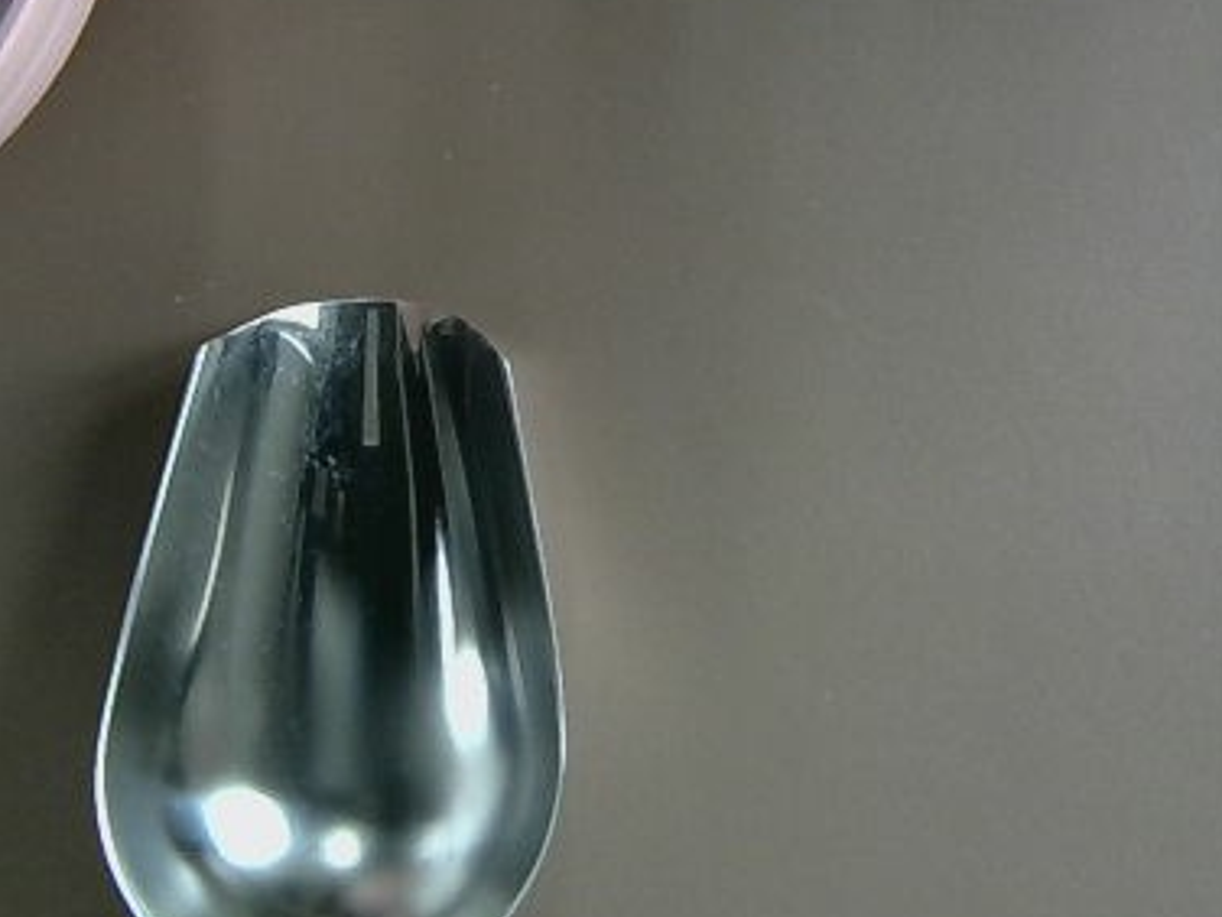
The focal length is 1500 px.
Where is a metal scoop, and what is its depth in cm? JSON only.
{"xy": [329, 674], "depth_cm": 32.5}
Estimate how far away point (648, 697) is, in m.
0.35
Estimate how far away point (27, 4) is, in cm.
26.0
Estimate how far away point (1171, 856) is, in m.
0.34
